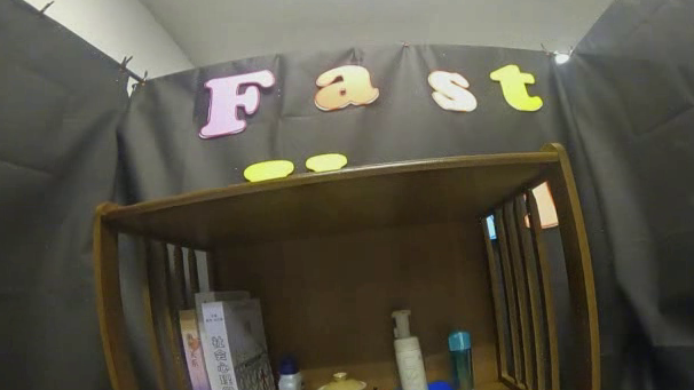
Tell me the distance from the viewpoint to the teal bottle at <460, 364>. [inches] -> 20 in
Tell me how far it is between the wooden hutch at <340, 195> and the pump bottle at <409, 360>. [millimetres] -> 335 mm
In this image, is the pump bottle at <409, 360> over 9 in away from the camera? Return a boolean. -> true
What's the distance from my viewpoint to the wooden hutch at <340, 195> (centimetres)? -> 44 cm
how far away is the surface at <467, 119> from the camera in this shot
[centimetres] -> 129 cm
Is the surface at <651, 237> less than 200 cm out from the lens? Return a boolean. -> true
